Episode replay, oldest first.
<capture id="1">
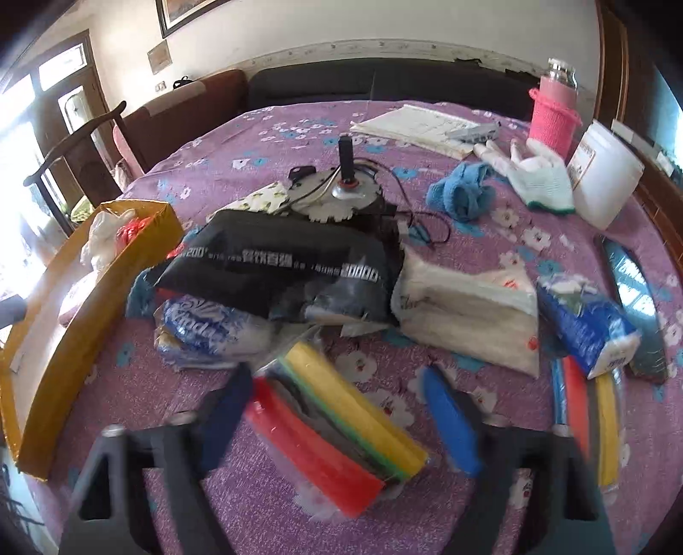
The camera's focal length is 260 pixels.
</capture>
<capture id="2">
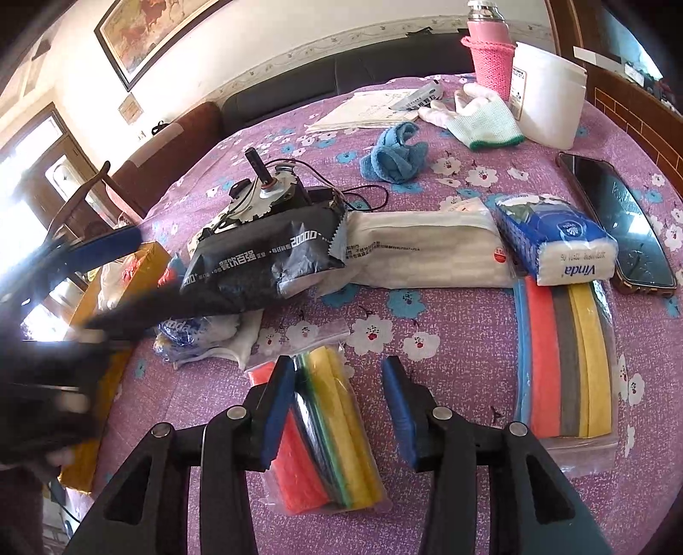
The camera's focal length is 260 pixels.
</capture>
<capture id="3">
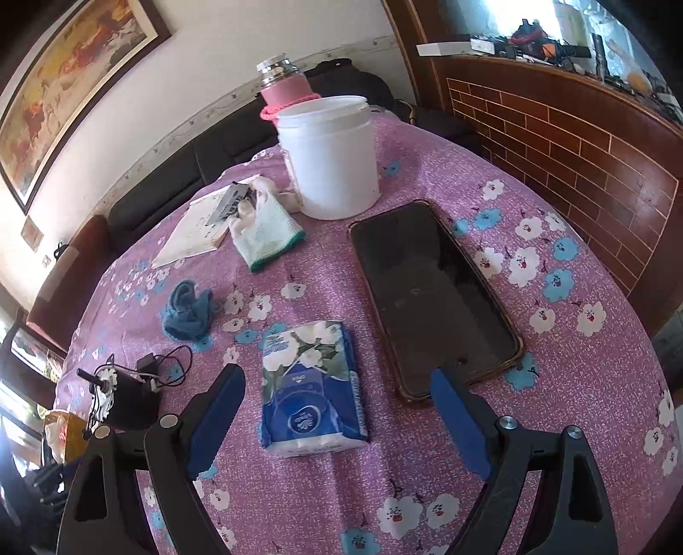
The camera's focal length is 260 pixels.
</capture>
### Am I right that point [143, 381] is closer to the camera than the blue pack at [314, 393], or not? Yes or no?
No.

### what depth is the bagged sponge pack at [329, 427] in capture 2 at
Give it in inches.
The camera is 4.0 inches from the bagged sponge pack at [329, 427] in capture 2.

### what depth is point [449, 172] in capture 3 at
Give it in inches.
That's 7.8 inches.

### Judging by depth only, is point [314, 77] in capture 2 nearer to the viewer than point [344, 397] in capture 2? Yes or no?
No.

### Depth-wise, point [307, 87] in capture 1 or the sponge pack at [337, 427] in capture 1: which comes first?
The sponge pack at [337, 427] in capture 1 is nearer the lens.

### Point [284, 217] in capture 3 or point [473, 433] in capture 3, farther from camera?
The more distant is point [284, 217] in capture 3.

